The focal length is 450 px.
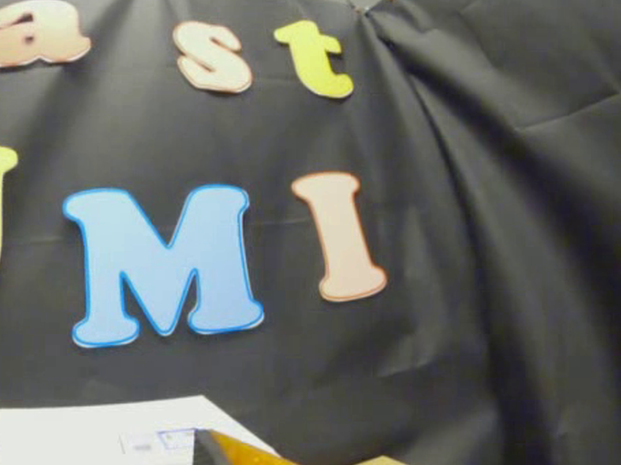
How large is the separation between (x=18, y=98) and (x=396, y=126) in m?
1.01

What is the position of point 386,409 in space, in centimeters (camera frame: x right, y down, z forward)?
(21.2, 42.4, 91.1)

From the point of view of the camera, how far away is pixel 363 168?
113.6 centimetres

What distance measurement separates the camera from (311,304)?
35.49 inches

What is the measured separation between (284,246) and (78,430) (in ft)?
1.92

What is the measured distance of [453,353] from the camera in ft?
3.46

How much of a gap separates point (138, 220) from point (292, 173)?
0.39m

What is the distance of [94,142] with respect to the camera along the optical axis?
2.525 ft

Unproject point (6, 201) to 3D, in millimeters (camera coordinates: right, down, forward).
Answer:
(-532, -70, 634)

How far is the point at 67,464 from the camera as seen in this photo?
1.050ft

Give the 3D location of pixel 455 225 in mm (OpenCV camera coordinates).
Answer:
(419, -22, 1188)

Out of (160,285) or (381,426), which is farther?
(381,426)

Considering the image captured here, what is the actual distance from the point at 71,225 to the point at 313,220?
1.694ft

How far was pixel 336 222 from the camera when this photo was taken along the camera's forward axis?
100.9 cm

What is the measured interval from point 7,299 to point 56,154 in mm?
337

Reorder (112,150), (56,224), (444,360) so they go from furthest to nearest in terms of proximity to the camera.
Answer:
1. (444,360)
2. (112,150)
3. (56,224)

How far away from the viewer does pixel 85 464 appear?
0.33 m

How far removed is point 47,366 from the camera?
23.34 inches

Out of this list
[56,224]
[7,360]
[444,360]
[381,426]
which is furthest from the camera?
[444,360]

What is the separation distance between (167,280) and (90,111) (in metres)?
0.43

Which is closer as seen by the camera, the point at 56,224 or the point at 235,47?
the point at 56,224

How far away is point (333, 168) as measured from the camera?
42.46 inches
